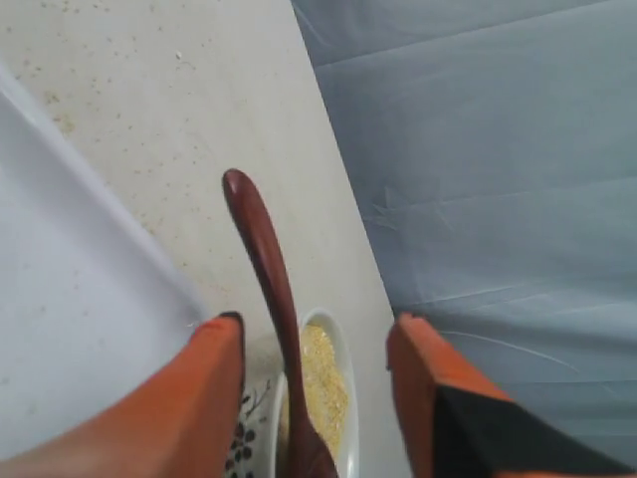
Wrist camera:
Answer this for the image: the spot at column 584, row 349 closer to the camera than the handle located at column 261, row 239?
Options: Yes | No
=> No
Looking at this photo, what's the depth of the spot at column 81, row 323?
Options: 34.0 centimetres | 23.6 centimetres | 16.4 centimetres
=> 16.4 centimetres
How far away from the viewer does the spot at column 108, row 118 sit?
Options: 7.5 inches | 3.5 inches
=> 7.5 inches
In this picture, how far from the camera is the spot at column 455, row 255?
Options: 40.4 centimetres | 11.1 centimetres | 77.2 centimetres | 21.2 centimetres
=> 77.2 centimetres
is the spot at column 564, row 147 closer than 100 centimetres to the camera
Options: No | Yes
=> Yes
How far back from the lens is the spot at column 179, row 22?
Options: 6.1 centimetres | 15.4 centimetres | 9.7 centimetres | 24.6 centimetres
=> 24.6 centimetres
